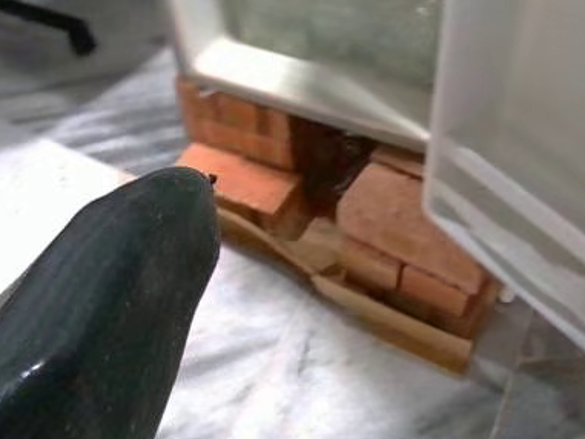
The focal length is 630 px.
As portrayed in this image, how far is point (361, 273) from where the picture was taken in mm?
877

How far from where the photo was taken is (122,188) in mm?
88

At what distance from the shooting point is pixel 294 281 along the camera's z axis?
0.963 meters

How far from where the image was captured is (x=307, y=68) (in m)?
0.894

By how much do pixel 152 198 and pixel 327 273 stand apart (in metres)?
0.851

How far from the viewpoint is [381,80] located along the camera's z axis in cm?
86.4

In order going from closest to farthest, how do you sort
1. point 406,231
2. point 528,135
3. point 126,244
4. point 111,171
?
point 126,244
point 528,135
point 406,231
point 111,171

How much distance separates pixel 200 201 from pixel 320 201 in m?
0.945

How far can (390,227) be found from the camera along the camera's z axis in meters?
0.791

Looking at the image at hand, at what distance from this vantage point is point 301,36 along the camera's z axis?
2.877ft

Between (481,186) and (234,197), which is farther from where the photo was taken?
(234,197)

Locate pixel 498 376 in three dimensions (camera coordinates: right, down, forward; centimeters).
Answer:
(28.0, 21.5, 84.4)

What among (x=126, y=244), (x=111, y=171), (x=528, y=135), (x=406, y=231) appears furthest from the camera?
(x=111, y=171)

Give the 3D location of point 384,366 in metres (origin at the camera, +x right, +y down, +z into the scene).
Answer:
(0.127, 0.201, 0.871)

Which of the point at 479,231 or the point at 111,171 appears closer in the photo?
the point at 479,231

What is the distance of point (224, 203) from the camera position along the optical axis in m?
0.994

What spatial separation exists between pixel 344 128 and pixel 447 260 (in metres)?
0.231

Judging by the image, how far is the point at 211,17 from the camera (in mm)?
893

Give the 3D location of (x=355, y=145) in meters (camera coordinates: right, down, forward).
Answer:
(0.103, -0.122, 1.019)

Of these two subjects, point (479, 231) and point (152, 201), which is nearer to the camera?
point (152, 201)

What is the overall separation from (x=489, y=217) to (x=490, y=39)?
0.573ft

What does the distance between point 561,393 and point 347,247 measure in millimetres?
349

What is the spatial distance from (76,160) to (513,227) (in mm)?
863
